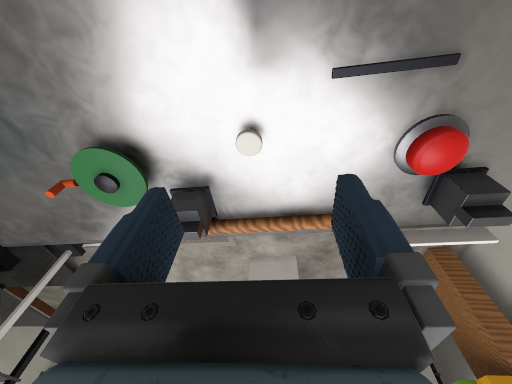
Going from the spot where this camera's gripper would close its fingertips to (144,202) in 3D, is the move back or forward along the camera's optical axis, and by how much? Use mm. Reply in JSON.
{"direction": "back", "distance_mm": 18}

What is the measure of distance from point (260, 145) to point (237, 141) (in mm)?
41

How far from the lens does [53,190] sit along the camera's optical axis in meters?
0.426

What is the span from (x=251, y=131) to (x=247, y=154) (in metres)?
0.043

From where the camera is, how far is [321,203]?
0.505 metres

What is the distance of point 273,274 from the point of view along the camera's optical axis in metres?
1.982

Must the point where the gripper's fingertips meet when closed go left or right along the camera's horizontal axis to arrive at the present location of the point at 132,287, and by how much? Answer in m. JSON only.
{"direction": "left", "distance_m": 0.036}

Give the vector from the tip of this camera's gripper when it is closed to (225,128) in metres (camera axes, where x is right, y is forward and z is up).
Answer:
(-0.054, 0.270, 0.125)

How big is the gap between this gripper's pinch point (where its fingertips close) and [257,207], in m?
0.390

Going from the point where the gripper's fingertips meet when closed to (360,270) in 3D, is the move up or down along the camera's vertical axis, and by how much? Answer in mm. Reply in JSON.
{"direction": "down", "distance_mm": 23}

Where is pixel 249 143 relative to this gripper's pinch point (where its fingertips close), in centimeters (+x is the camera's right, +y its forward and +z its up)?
(-0.9, 25.0, 9.3)

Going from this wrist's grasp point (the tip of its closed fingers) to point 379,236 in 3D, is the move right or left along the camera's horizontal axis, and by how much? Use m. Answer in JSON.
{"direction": "right", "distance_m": 0.047}

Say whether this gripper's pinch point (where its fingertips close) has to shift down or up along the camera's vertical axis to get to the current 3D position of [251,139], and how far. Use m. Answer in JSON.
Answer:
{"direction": "up", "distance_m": 0.099}

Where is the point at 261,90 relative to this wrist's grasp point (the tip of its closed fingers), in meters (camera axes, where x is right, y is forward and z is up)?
(0.011, 0.228, 0.175)

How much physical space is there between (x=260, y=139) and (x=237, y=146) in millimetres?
43

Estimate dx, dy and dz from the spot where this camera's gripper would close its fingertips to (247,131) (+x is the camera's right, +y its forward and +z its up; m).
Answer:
(-0.012, 0.240, 0.111)

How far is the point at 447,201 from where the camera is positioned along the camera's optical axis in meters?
0.429

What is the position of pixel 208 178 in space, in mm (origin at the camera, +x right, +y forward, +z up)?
(-103, 473, 29)

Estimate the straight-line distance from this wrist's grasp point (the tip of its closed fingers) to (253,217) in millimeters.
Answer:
414

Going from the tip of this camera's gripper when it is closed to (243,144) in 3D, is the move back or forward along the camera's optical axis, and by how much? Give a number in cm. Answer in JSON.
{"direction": "forward", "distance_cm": 25.2}
